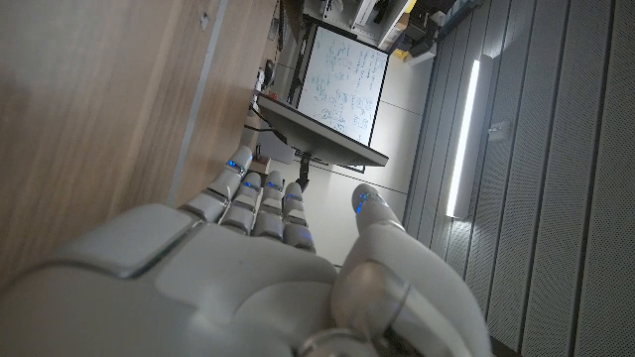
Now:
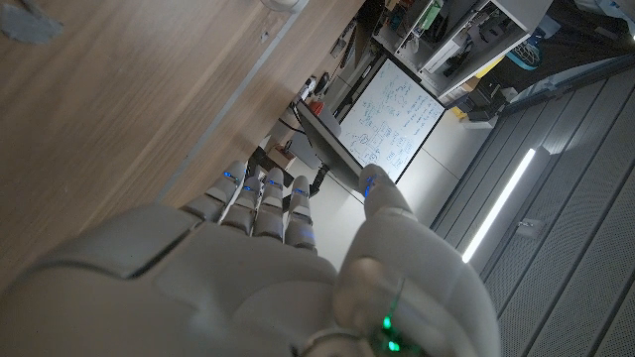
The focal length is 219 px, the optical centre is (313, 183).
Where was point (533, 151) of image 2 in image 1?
[477, 61]
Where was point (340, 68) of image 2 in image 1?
[279, 52]
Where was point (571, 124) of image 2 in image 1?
[500, 23]
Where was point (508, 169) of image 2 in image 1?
[461, 87]
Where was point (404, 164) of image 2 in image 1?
[370, 121]
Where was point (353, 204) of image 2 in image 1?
[338, 180]
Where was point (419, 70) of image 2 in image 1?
[351, 27]
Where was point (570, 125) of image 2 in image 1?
[499, 24]
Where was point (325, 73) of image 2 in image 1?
[268, 61]
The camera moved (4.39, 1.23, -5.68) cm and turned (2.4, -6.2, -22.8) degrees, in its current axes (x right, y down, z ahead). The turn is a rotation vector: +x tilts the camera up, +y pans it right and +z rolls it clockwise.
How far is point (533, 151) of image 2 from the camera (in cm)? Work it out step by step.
In image 1: (477, 61)
Lens distortion: small, but non-square pixels can throw off triangulation
Estimated depth ≈ 153.8 cm
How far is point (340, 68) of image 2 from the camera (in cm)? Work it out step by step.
In image 1: (279, 52)
Lens distortion: small, but non-square pixels can throw off triangulation
Estimated depth ≈ 123.8 cm
